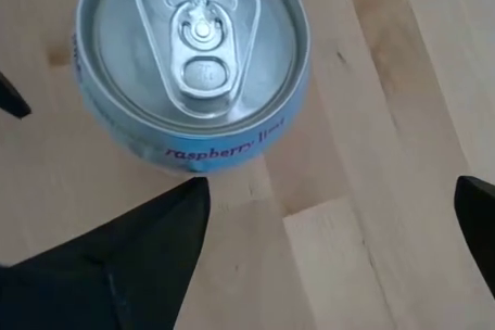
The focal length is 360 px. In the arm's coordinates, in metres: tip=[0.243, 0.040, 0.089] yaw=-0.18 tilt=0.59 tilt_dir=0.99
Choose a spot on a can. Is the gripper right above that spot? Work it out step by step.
Can: pixel (192, 37)
Going straight down, the gripper lands at: (272, 195)
Gap right in the picture ≈ -0.043 m
Gap up in the picture ≈ 0.041 m
Picture right, in the arm's axes = (cos(yaw), sin(yaw)) = (cos(-0.18), sin(-0.18)) = (0.984, -0.179)
Picture up, in the arm's axes = (-sin(yaw), cos(yaw)) = (0.179, 0.984)
Move = gap right * picture right + gap up * picture up = -0.043 * (0.984, -0.179) + 0.041 * (0.179, 0.984) = (-0.035, 0.048) m
Target = tip + move = (0.243, 0.040) + (-0.035, 0.048) = (0.208, 0.088) m
Length of the move = sqrt((-0.035)^2 + 0.048^2) = 0.059 m
Lined up (within 0.02 m)? 0.059 >= 0.02, so no
